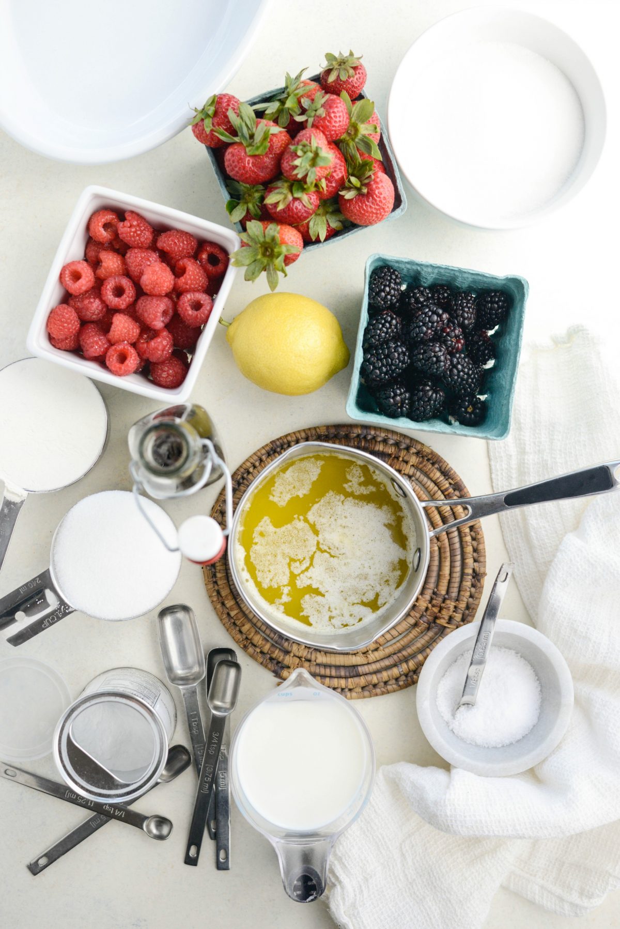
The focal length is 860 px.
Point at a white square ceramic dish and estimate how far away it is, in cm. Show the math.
Location: (76, 252)
Endpoints: (95, 379), (154, 204)
Size in the image = √((154 - 95)² + (379 - 204)²) = 185 px
Actual size ≈ 11.2 cm
Depth = focal length · actual size / size in the image = 860 · 11.2 / 185 = 52.1 cm
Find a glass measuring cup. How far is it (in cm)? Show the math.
Location: (296, 790)
Endpoints: (301, 668), (301, 902)
Size in the image = 902 - 668 = 234 px
Actual size ≈ 15.4 cm
Depth = focal length · actual size / size in the image = 860 · 15.4 / 234 = 56.6 cm
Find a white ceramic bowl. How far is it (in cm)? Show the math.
Location: (451, 46)
Endpoints: (393, 148), (588, 59)
Size in the image = √((588 - 393)² + (148 - 59)²) = 214 px
Actual size ≈ 14.2 cm
Depth = focal length · actual size / size in the image = 860 · 14.2 / 214 = 57.1 cm
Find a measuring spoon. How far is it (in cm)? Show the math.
Location: (221, 777)
Endpoints: (219, 648), (221, 869)
Size in the image = √((221 - 219)² + (869 - 648)²) = 221 px
Actual size ≈ 15.4 cm
Depth = focal length · actual size / size in the image = 860 · 15.4 / 221 = 59.9 cm
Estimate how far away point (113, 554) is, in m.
0.562
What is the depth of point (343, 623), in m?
0.603
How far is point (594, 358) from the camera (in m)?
0.601
